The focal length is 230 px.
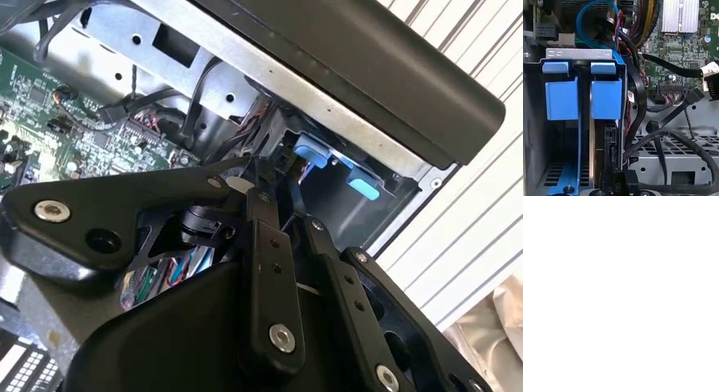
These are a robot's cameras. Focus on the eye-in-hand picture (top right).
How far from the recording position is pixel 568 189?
0.19m

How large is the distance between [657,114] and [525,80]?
7.81 inches

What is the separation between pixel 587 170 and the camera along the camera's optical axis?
7.83 inches

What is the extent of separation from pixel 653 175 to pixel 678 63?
14.6cm

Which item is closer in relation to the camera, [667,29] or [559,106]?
[559,106]

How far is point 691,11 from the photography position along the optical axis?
0.945ft

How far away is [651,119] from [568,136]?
0.11m

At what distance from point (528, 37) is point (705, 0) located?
0.23 m

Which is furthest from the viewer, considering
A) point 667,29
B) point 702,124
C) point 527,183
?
point 702,124

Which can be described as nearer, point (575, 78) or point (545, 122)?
point (575, 78)

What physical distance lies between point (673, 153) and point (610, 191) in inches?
5.26

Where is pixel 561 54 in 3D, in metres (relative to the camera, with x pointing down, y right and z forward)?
(-0.029, -0.040, 0.151)

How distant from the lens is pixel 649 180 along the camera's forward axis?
0.23 m

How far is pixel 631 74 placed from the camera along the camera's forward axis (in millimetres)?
199

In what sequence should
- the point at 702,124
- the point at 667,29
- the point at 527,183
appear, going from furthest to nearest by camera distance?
1. the point at 702,124
2. the point at 667,29
3. the point at 527,183

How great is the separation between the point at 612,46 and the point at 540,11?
0.228 feet

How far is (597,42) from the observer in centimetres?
22.2

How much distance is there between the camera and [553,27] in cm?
16.3

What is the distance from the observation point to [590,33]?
232mm

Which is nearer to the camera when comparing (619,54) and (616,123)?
(616,123)

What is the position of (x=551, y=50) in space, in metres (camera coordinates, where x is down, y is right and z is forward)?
(-0.031, -0.046, 0.150)

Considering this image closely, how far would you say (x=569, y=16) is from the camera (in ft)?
0.77

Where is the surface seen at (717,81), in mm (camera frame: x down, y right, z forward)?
(-8, 51, 127)
